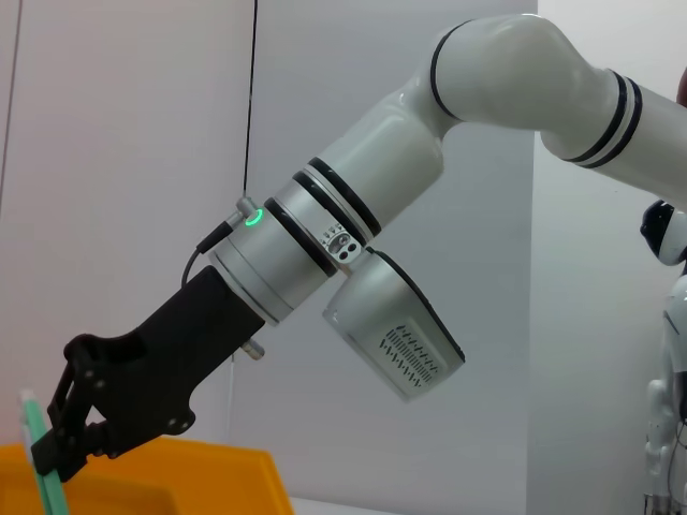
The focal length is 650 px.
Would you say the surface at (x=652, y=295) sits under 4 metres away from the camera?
Yes
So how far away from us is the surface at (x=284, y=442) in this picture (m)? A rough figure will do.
0.89 metres
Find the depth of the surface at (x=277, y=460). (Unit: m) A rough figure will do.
0.89 metres
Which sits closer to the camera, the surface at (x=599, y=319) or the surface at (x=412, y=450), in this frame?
The surface at (x=412, y=450)
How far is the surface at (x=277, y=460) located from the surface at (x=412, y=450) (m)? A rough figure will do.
0.19 metres
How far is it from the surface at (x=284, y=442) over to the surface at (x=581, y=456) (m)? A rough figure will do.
1.77 metres
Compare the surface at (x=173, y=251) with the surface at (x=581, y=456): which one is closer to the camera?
The surface at (x=173, y=251)
